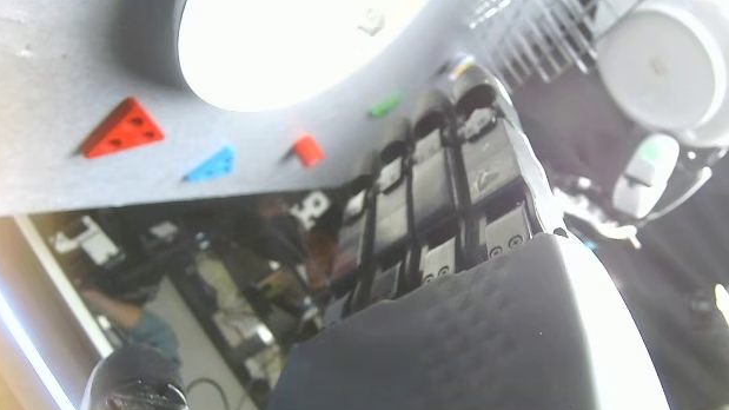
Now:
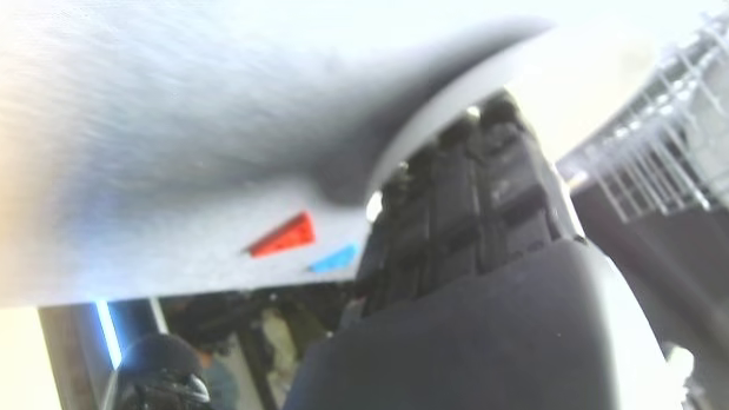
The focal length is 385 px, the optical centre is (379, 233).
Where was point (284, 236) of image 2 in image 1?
[116, 129]
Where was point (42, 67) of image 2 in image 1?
out of view
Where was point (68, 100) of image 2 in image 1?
out of view
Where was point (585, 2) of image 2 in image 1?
out of view
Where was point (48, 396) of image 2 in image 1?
out of view
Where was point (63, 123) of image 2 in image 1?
out of view
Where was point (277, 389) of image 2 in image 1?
[226, 327]
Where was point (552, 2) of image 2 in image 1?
out of view
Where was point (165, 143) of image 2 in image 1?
out of view
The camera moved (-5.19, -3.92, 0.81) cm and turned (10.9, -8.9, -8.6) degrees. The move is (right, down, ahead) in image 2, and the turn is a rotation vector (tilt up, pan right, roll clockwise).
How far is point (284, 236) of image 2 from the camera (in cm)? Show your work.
In image 1: (116, 129)
Lens distortion: small
Without the rotation = (116, 129) rotated by (-10.9, 8.9, 8.6) degrees = (214, 181)
Disparity in x = 214 - 284 = -70 px
Pixels from centre = 214 - 379 = -165 px
Depth = (focal length × move right - pixels from centre × move ahead) / disparity = (385 × (-5.19) - (-165) × 0.81) / (-70) = (-1998.15 - (-133.65)) / (-70) = -1864.5 / (-70) = 26.6 cm
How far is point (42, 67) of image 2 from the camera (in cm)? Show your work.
In image 1: out of view, so can't triangulate
Estimated depth ≈ 9.0 cm
